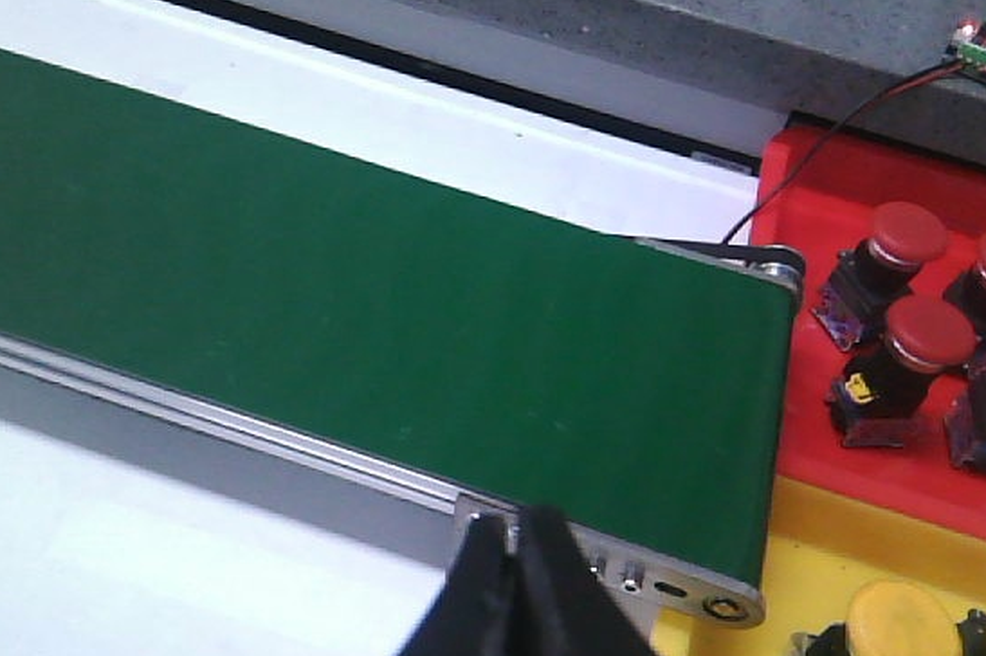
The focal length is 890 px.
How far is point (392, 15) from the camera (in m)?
0.56
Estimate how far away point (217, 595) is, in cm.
35.3
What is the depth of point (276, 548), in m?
0.37
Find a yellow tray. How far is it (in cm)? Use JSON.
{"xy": [831, 541], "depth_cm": 39.3}
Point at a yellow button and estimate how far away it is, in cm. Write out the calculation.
Location: (903, 644)
Edge pixels: (848, 637), (958, 637)
Size in pixels = 958 − 848 = 110 px
Actual size ≈ 3.7 cm
Distance = focal length × actual size ÷ size in pixels = 890 × 3.7 ÷ 110 = 29.9 cm
